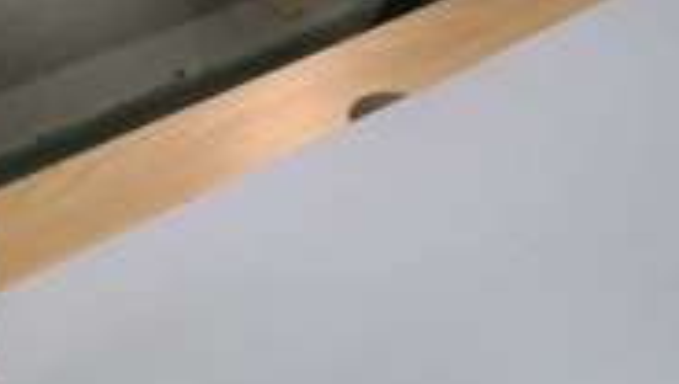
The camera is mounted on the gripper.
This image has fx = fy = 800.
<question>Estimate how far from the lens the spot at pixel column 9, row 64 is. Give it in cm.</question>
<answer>163.7 centimetres.</answer>
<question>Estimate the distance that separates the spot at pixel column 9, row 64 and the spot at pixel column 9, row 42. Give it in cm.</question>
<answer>8.6 centimetres.</answer>
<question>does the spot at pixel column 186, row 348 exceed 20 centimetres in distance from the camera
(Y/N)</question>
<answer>Y.</answer>
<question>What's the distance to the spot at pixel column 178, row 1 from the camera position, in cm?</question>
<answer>183.3 centimetres.</answer>
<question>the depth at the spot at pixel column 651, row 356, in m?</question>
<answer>0.331 metres.</answer>
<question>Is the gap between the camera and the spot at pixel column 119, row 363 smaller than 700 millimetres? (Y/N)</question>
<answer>Y.</answer>
